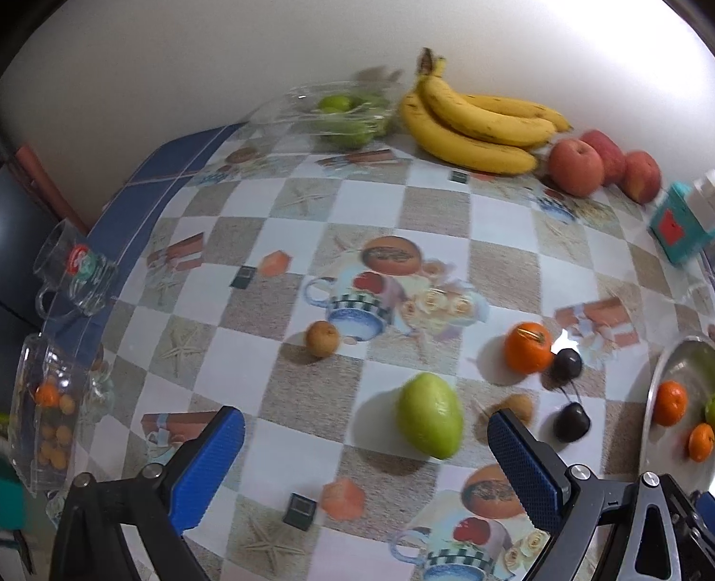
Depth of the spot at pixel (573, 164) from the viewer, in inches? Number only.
9.2
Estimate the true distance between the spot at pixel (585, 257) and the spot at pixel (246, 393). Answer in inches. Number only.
12.7
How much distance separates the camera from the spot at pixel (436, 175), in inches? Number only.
11.4
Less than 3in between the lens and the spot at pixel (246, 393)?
nope
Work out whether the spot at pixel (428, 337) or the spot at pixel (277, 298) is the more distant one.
spot at pixel (277, 298)
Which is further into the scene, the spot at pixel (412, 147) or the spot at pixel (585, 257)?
spot at pixel (412, 147)
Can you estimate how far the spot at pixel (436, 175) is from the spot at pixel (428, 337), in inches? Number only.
7.2
